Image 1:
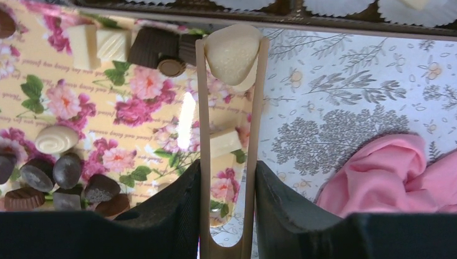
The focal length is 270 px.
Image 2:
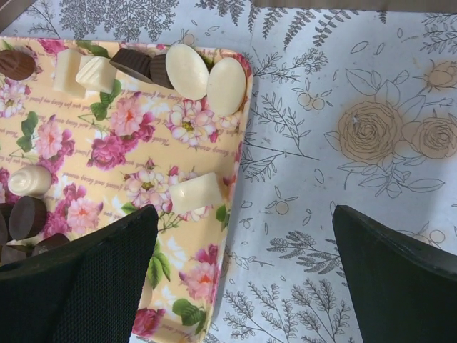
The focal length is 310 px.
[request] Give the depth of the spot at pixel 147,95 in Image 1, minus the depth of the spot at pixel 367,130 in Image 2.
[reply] 6.0 cm
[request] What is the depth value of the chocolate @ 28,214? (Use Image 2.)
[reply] 26.1 cm
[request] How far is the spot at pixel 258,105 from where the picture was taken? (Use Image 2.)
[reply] 22.2 cm
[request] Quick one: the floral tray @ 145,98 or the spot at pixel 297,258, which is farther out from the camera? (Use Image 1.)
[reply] the floral tray @ 145,98
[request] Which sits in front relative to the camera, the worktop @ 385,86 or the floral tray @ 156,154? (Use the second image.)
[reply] the worktop
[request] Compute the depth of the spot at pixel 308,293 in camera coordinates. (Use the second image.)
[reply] 20.3 cm
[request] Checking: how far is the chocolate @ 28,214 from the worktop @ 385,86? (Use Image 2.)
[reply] 28.9 cm
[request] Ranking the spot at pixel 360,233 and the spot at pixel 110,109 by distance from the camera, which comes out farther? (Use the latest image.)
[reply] the spot at pixel 110,109
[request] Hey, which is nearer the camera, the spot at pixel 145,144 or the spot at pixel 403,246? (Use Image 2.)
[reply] the spot at pixel 403,246
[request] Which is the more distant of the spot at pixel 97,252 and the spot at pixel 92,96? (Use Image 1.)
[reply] the spot at pixel 92,96
